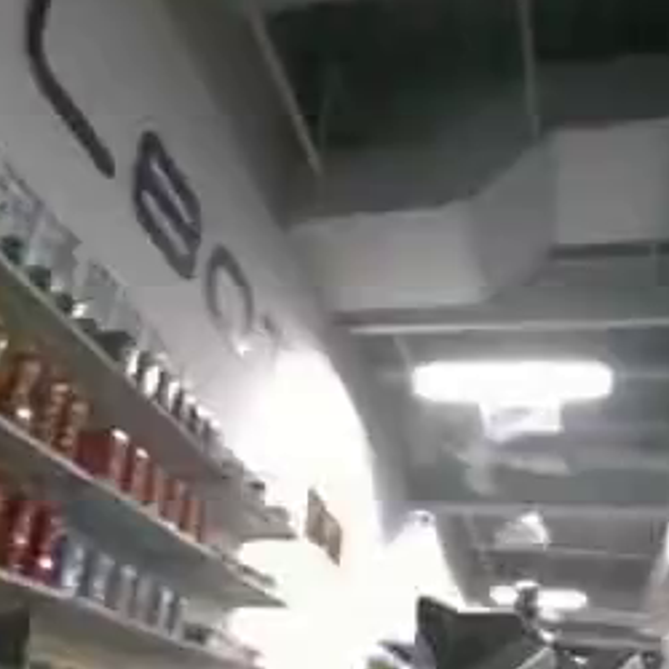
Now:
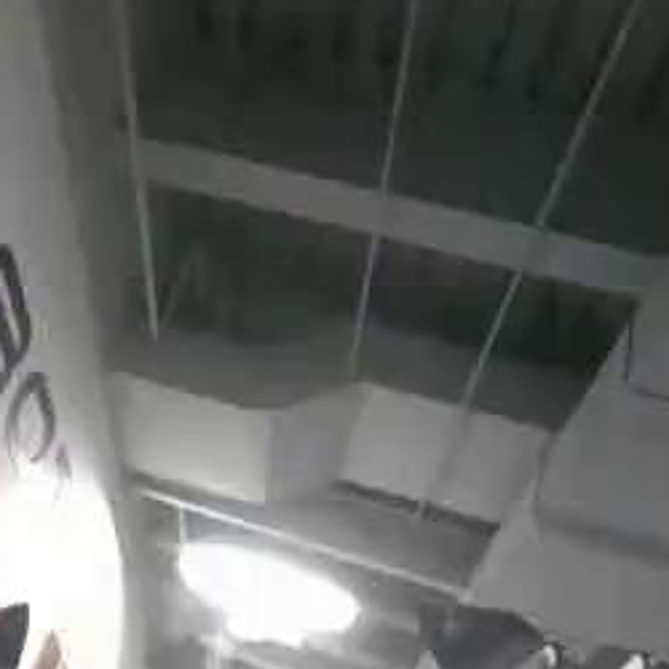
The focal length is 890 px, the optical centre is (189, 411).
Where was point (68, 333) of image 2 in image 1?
[234, 198]
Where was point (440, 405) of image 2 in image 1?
[647, 127]
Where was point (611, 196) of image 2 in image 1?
out of view
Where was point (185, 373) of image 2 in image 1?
[361, 195]
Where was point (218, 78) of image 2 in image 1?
out of view
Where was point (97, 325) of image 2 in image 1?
[259, 179]
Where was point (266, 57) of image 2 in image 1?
out of view
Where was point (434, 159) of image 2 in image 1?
out of view
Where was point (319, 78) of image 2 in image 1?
out of view
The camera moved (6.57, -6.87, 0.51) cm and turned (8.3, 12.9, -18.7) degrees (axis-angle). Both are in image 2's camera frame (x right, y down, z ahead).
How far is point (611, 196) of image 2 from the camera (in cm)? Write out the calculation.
Match in image 1: out of view, so can't triangulate
Depth ~ 329.0 cm
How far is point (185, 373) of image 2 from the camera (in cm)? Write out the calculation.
Match in image 1: (361, 195)
Lens distortion: small
Without the rotation = (361, 195) rotated by (-8.3, -12.9, 18.7) degrees = (197, 361)
Shift in x = 197 - 185 = 12 px
Pixels from centre = 197 - 189 = 8 px
Depth = (focal length * move right - pixels from centre * move ahead) / shift = (890 * 6.57 - 8 * 0.51) / 12 = (5847.3 - 4.08) / 12 = 5843.22 / 12 = 486.9 cm
